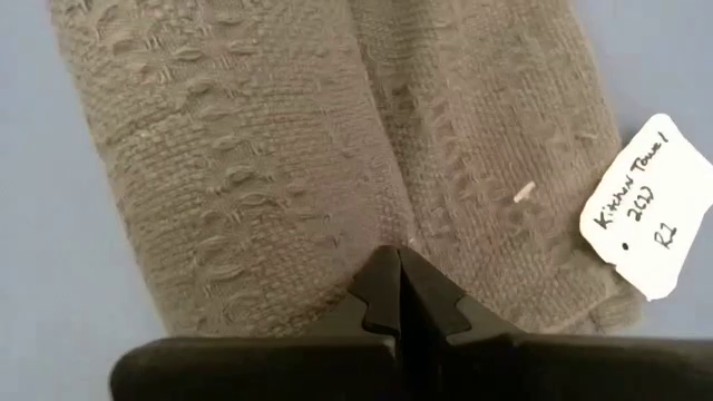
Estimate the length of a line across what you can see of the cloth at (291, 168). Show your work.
Actual size ≈ 15.5 cm
Edges: (107, 168), (605, 168)
Size in the image = 605 - 107 = 498 px
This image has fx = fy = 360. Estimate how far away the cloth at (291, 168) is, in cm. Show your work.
Distance = focal length * actual size / size in the image = 360 * 15.5 / 498 = 11.2 cm
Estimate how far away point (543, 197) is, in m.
0.128
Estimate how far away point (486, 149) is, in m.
0.126
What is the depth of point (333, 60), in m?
0.107
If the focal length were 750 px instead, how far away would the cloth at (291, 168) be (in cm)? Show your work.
Distance = focal length * actual size / size in the image = 750 * 15.5 / 498 = 23.3 cm
